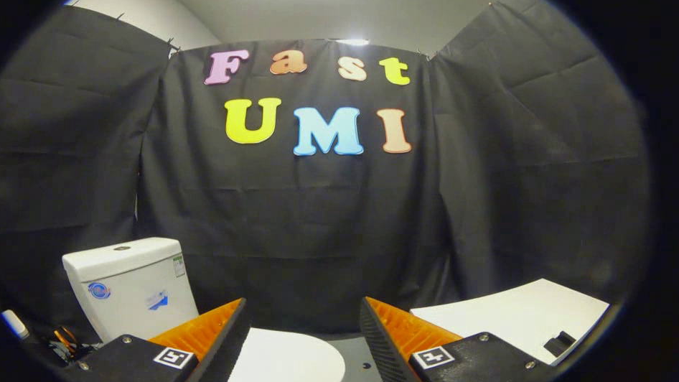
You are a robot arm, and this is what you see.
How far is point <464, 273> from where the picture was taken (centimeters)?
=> approximately 98.9 centimeters
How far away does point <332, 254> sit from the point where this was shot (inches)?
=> approximately 46.6 inches
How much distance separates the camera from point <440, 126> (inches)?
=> approximately 48.8 inches
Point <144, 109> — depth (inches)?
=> approximately 38.4 inches
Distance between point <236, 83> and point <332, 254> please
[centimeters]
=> approximately 131.2 centimeters
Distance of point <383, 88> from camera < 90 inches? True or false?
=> true
